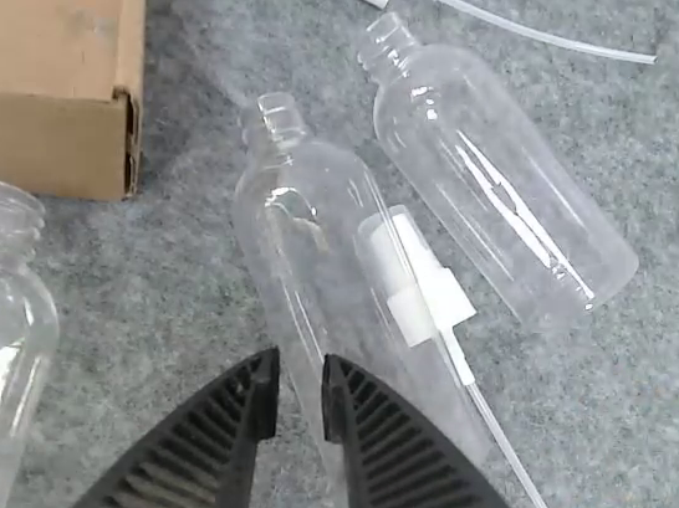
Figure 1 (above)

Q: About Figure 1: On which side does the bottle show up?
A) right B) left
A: A
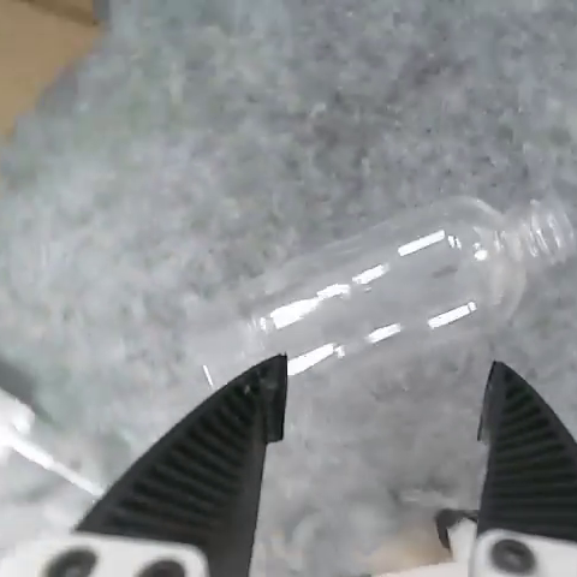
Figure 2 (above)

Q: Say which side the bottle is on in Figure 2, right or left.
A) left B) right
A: B
